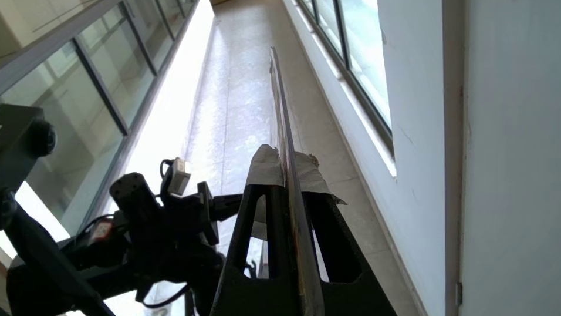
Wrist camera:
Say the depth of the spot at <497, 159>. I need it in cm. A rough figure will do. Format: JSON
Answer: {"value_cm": 65}
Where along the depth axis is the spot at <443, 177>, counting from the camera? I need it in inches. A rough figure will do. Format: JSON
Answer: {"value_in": 34}
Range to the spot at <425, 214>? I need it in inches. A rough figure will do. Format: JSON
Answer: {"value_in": 41}
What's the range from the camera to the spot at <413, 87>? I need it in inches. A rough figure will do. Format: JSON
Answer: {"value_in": 35}
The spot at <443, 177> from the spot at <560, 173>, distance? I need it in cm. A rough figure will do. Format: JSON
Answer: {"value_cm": 34}
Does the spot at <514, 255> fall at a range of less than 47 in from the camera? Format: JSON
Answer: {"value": true}
